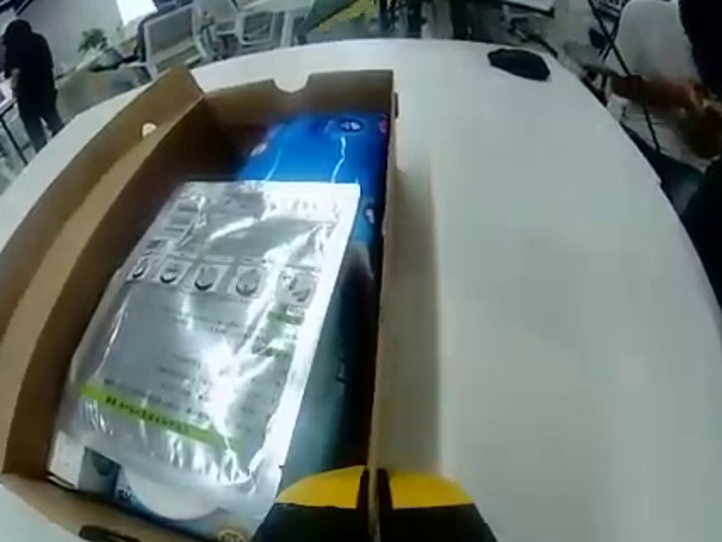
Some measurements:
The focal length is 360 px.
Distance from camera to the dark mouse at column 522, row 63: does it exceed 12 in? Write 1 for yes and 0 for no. 1
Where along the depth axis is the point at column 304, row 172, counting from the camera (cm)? 20.4 cm
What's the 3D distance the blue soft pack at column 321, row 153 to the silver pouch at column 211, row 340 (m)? 0.133 m
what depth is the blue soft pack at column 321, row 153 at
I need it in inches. 8.4 in
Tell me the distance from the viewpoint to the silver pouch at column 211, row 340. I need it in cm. 13.4 cm
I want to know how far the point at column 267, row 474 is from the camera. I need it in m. 0.104 m
